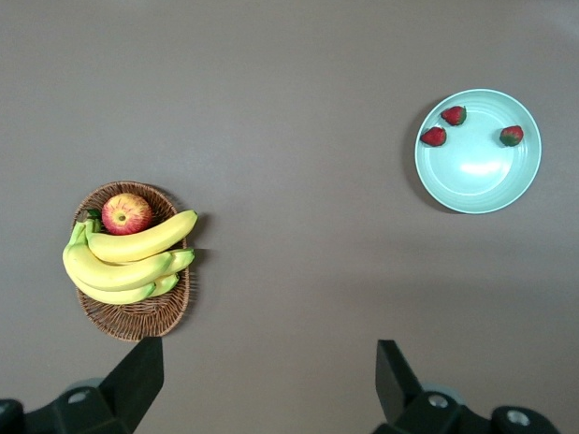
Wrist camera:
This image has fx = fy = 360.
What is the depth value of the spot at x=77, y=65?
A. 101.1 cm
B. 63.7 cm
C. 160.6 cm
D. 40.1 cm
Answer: B
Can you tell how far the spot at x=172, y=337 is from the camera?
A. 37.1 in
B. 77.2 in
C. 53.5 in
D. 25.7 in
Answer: D
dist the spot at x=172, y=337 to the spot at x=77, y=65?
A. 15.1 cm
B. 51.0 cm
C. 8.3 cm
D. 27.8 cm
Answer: B
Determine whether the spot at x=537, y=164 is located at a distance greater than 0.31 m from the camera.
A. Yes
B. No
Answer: A
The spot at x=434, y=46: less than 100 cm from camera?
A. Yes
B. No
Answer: A
